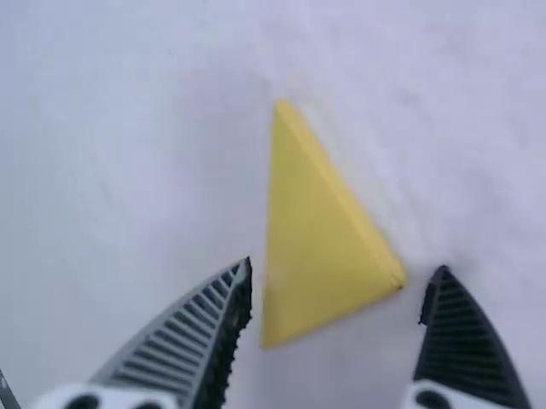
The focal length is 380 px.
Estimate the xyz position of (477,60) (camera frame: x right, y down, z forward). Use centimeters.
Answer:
(5.4, -3.8, 10.2)

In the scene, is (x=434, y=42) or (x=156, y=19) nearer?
(x=434, y=42)

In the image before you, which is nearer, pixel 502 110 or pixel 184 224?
pixel 502 110

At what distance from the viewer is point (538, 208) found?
103 millimetres

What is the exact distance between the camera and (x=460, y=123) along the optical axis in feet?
0.355

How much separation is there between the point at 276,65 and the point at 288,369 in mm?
128

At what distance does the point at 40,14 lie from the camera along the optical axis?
0.205 m

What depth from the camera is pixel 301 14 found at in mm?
124

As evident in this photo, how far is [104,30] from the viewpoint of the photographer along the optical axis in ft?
0.596

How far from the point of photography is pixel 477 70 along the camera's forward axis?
0.336ft

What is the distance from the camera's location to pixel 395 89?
11.5cm

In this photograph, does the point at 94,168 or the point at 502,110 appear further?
the point at 94,168

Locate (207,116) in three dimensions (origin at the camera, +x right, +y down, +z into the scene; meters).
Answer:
(-0.027, -0.036, 0.160)

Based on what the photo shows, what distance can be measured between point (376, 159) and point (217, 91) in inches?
2.76

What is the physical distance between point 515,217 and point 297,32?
0.286ft

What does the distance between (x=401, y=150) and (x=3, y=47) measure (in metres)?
0.244

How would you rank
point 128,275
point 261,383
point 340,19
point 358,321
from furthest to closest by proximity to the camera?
point 128,275, point 261,383, point 358,321, point 340,19

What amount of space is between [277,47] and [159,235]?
0.372ft

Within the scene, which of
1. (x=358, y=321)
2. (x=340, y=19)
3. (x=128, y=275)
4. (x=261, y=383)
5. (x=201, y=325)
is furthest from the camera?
(x=128, y=275)

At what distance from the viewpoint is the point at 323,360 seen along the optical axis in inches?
6.28

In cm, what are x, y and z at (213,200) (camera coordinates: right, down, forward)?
(-2.6, -0.1, 17.1)

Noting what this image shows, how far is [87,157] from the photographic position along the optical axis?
21.7 centimetres
